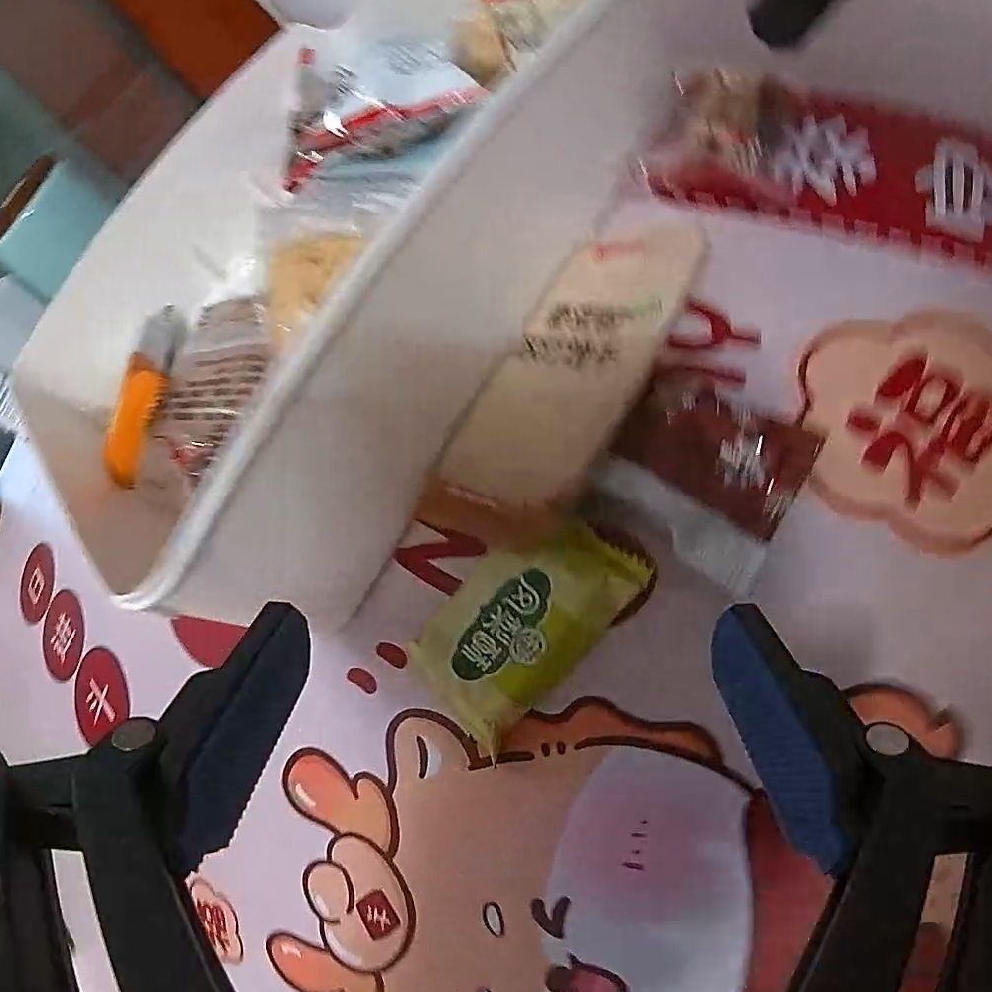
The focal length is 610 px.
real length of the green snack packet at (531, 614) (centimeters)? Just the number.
6.4
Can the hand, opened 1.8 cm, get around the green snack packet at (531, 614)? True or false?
false
